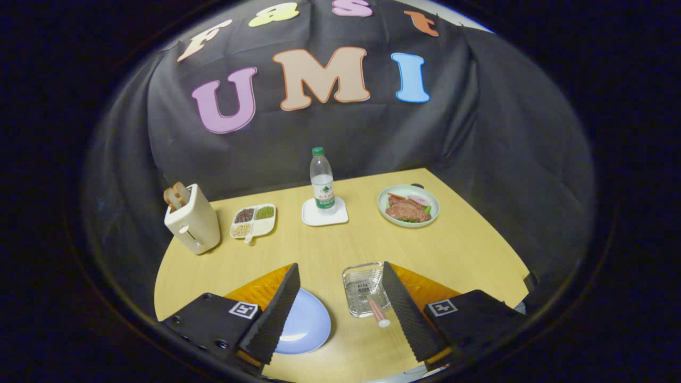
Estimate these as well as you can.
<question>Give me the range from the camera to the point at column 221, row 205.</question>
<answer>60.5 cm</answer>
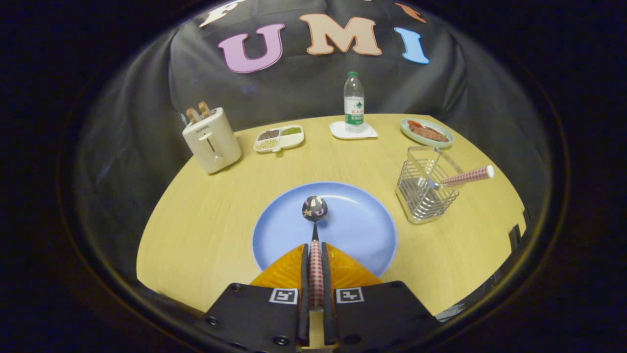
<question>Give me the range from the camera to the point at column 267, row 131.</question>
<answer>53.0 cm</answer>
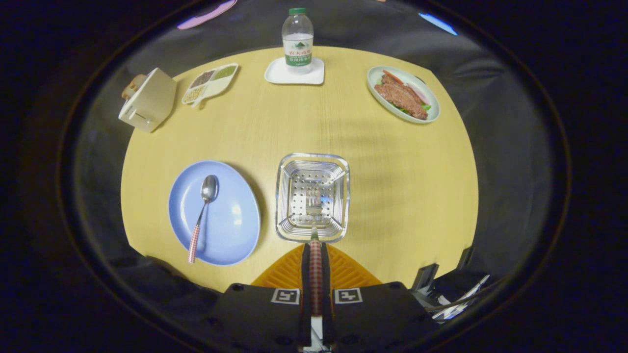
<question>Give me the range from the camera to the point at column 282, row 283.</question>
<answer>7.6 cm</answer>
